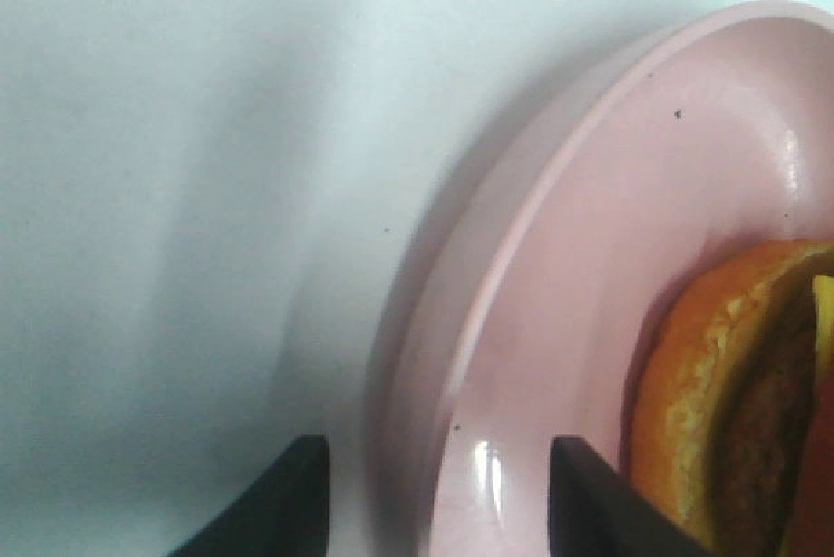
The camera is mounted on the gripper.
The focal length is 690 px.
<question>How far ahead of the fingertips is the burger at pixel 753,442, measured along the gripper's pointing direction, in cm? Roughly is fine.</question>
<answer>4 centimetres</answer>
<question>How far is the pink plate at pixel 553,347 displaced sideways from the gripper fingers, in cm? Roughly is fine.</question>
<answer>3 centimetres to the right</answer>
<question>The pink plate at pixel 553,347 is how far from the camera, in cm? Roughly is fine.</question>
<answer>17 centimetres</answer>
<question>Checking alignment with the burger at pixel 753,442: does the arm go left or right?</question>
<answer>right</answer>
